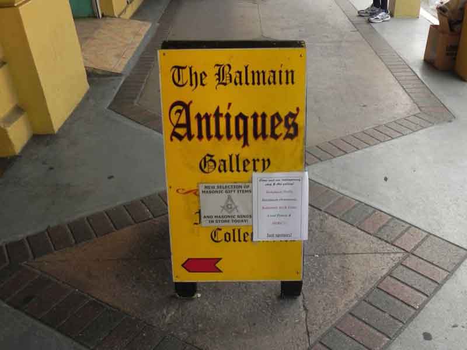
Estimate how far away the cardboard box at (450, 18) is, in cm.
534.8
